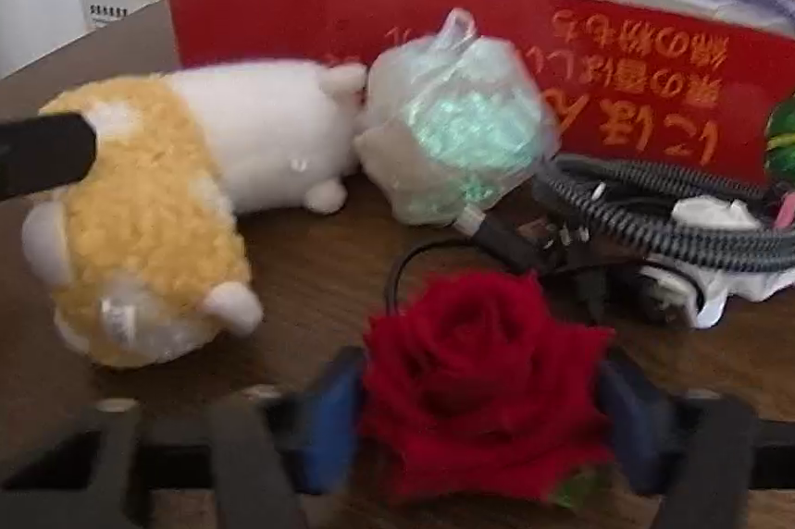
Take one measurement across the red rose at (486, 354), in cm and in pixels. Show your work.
Actual size ~ 4.2 cm
Opposite edges: (485, 492), (488, 272)
Size in the image = sqrt((488 - 485)**2 + (492 - 272)**2) = 220 px
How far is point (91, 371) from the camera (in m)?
0.17
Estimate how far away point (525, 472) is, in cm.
11.7
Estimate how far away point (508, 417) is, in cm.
11.7
